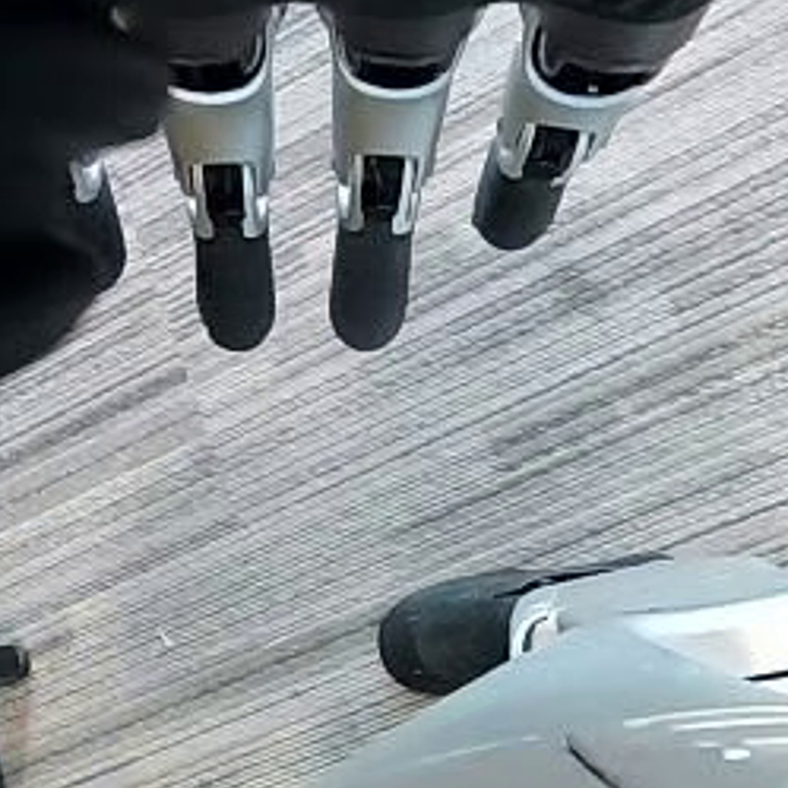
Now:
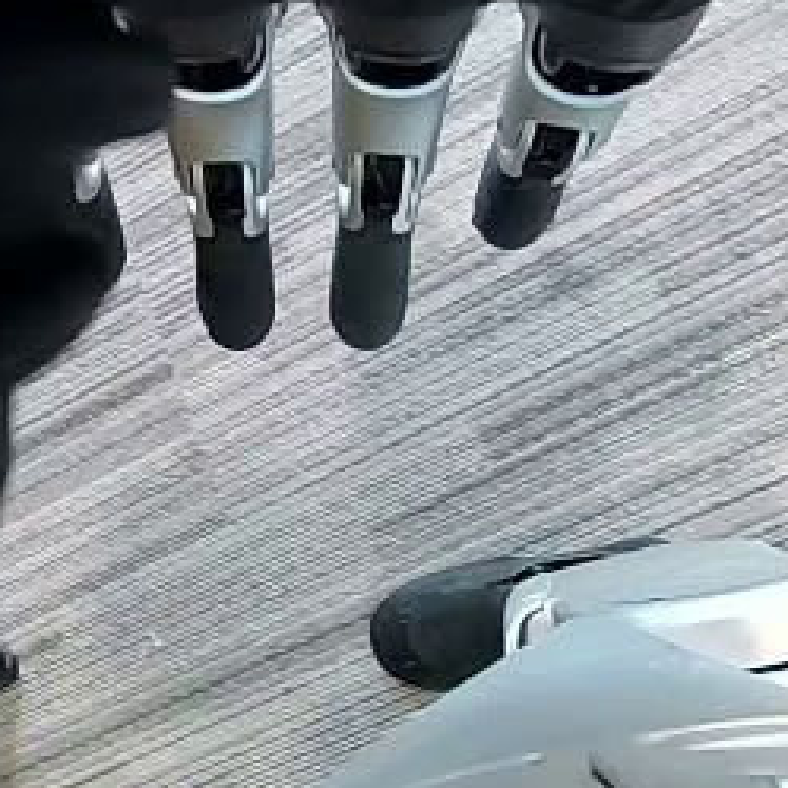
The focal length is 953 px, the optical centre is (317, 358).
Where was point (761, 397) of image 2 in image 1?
[770, 417]
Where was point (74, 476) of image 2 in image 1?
[87, 476]
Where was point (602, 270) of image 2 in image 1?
[616, 286]
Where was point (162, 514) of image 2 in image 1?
[174, 516]
